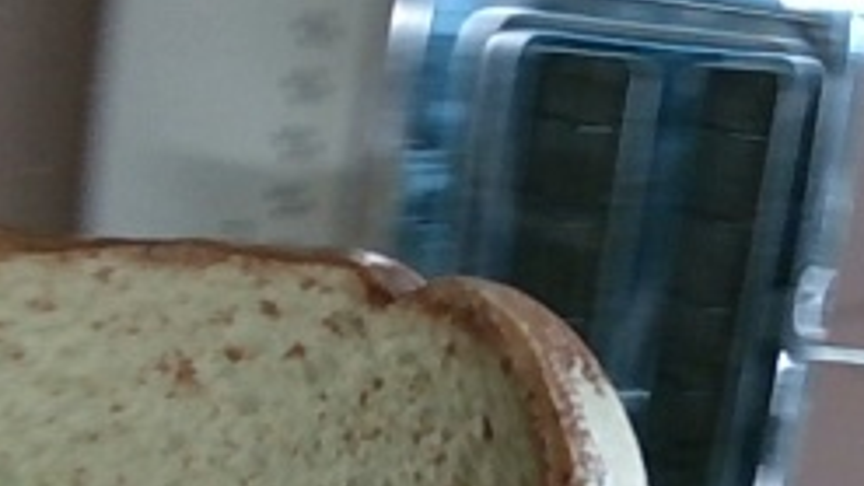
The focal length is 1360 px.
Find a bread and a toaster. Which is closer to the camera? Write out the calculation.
Bread: at (190, 484), depth ≈ 16.9 cm
Toaster: at (540, 43), depth ≈ 29.9 cm
Depths: 16.9 < 29.9
Answer: bread
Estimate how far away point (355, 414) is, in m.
0.164
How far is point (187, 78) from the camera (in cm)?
35.2
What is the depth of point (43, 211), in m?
0.415
